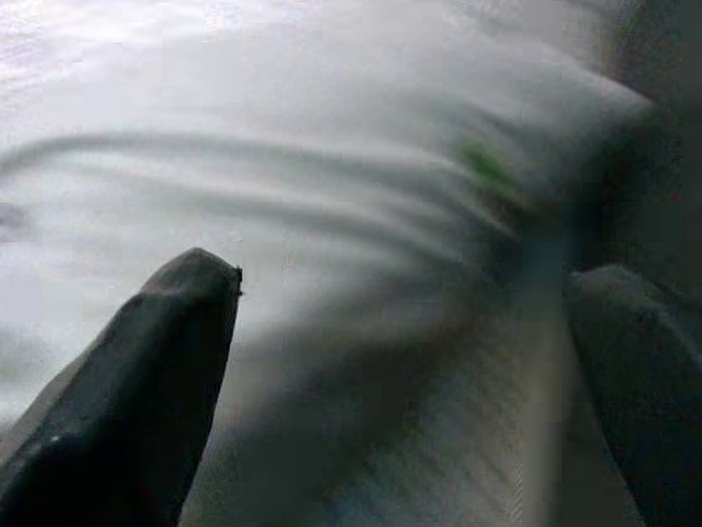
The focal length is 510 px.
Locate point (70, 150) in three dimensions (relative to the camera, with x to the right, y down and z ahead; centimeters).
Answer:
(-15.2, -6.1, 28.1)

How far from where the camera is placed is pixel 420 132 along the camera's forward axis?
0.313 metres

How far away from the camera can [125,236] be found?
243mm

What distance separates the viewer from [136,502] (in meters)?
0.065

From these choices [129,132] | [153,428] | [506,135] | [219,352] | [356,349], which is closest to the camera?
[153,428]

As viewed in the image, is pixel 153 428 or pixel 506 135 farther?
pixel 506 135

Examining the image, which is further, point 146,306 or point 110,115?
point 110,115

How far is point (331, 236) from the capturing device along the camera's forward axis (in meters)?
0.252

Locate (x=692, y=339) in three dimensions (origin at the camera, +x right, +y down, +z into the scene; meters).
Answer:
(0.046, 0.010, 0.069)

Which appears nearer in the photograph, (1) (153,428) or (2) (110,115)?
(1) (153,428)

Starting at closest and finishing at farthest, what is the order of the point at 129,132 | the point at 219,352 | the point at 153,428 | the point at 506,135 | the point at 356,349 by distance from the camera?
the point at 153,428 → the point at 219,352 → the point at 356,349 → the point at 129,132 → the point at 506,135

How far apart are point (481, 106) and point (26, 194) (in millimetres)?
279

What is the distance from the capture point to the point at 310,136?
0.955 ft

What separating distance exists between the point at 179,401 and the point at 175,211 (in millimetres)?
194

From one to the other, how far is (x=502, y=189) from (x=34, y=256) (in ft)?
0.878

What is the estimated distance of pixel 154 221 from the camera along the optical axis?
0.248m

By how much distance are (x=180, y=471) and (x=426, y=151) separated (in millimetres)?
260

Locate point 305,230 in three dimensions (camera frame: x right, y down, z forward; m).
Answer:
(-0.022, -0.016, 0.249)

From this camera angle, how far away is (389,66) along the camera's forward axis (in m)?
0.351

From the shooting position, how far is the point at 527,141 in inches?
14.11

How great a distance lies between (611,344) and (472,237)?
0.747 ft

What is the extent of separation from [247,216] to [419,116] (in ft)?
0.447

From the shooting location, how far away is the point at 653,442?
7.4cm
